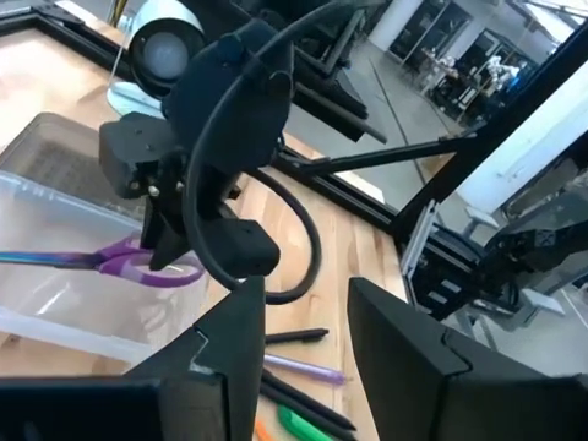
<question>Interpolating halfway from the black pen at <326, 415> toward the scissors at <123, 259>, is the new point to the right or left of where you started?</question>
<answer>left</answer>
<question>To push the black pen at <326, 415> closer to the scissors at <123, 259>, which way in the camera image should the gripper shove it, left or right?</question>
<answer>left</answer>
